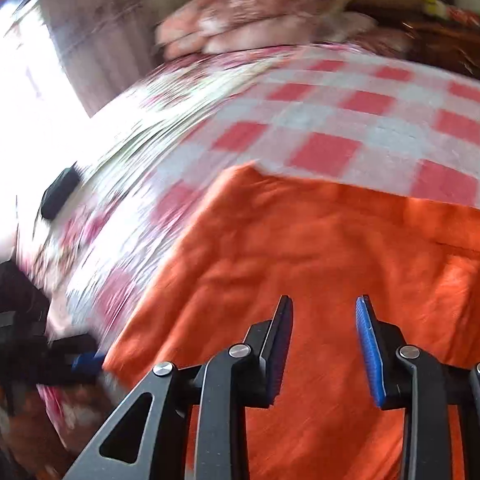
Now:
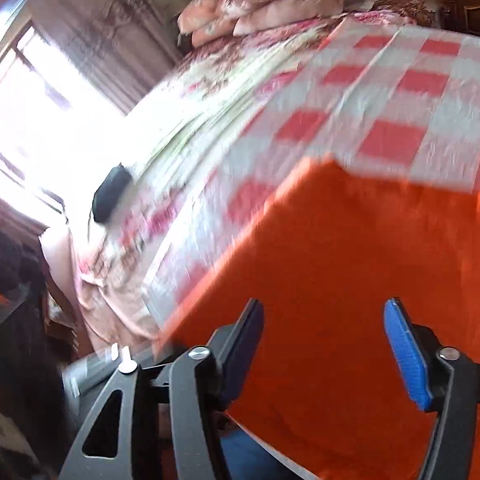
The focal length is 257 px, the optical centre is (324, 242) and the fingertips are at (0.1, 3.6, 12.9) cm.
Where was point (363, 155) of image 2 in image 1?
[296, 165]
